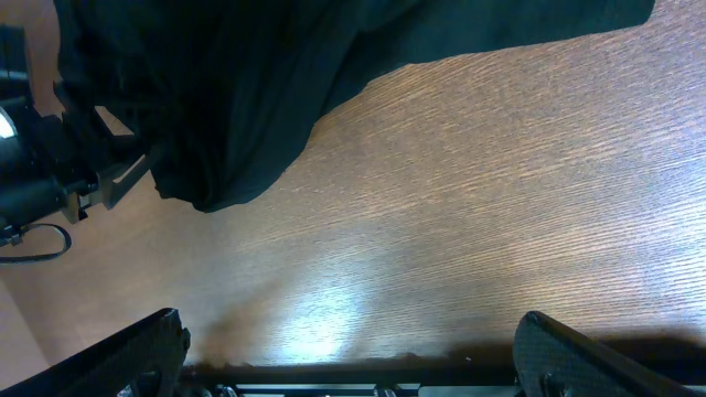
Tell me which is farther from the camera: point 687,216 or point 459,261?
point 459,261

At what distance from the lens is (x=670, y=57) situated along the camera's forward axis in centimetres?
18.6

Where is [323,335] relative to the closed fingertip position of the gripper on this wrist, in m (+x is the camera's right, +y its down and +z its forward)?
(-0.027, 0.107, 0.272)

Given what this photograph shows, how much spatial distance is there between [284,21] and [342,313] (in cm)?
26.2

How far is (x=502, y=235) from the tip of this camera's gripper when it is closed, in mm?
191

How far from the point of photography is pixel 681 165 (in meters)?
0.195

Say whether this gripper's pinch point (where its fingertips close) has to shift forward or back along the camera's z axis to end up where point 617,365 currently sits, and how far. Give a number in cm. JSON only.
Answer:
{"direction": "back", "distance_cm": 3.1}

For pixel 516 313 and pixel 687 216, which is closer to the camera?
pixel 687 216

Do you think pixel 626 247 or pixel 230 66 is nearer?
pixel 626 247

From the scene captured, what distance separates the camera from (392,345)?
12.88 inches

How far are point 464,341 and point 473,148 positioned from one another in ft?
0.517

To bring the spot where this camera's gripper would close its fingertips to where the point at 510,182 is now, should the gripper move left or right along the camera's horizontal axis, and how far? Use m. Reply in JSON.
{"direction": "right", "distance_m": 0.108}

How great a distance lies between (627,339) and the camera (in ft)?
0.762

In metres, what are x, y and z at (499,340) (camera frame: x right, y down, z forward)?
(0.116, 0.111, 0.275)

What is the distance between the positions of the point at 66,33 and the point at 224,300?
35.5 cm

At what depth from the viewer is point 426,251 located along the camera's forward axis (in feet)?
0.933

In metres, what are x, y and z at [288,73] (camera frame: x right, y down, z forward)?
(-0.048, -0.098, 0.281)

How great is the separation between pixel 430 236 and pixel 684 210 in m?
0.150

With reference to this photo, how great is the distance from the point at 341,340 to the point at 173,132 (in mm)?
259

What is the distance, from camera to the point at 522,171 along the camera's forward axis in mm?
234

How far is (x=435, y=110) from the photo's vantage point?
251 millimetres

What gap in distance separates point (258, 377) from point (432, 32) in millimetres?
416

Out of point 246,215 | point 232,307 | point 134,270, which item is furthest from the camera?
point 134,270

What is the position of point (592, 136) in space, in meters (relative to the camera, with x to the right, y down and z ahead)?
(0.144, -0.036, 0.211)

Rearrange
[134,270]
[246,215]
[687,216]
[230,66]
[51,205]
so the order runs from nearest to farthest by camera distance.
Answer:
[687,216], [51,205], [230,66], [246,215], [134,270]

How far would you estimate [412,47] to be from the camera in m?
0.240

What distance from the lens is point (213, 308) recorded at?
1.466ft
